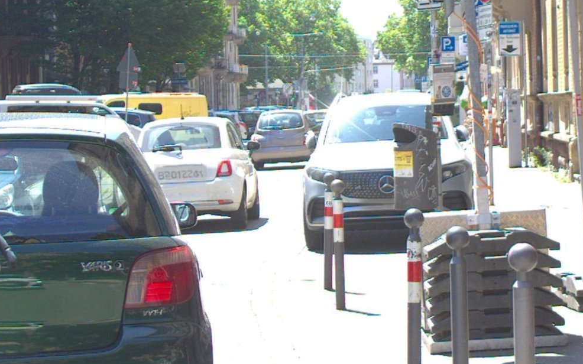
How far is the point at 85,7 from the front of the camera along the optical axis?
3079 inches

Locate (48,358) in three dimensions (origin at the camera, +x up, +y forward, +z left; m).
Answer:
(-0.60, 6.97, 0.84)

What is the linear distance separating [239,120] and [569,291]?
37.3 meters

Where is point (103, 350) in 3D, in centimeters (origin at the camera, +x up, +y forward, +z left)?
(-58, 701, 65)

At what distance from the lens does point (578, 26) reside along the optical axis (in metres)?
28.6

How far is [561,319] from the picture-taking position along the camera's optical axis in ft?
44.6

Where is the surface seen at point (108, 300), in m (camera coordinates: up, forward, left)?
(-0.41, 7.05, 0.64)

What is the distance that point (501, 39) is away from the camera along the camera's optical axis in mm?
47145

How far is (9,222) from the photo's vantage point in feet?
26.0

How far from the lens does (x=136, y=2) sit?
7928 cm

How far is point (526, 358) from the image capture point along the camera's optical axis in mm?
11575

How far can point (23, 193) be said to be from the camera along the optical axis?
7.98m

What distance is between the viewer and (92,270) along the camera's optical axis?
23.0 ft
